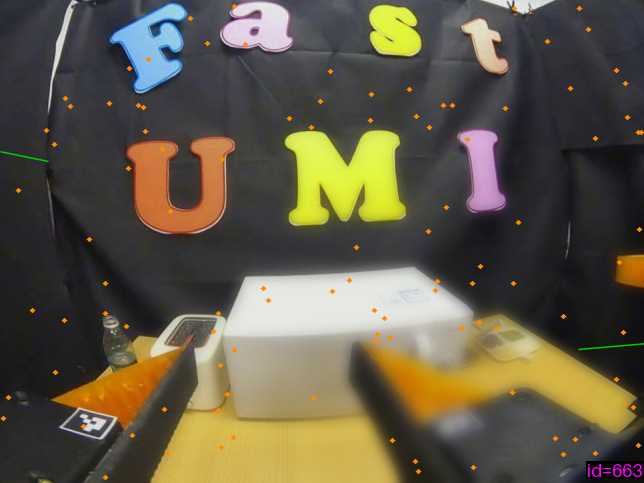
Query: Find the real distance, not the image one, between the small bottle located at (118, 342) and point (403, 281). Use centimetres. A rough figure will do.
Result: 56 cm
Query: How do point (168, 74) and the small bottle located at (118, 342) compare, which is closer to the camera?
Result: the small bottle located at (118, 342)
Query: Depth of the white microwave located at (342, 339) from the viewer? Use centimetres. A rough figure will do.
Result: 44 cm
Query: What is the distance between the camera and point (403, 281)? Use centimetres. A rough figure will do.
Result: 62 cm
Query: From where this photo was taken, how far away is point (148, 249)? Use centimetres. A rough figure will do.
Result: 77 cm
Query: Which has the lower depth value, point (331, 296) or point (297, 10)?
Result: point (331, 296)
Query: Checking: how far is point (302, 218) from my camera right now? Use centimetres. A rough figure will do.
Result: 88 cm
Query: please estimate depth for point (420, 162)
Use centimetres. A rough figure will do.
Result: 91 cm
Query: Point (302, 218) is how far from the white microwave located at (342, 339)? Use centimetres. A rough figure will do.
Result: 50 cm
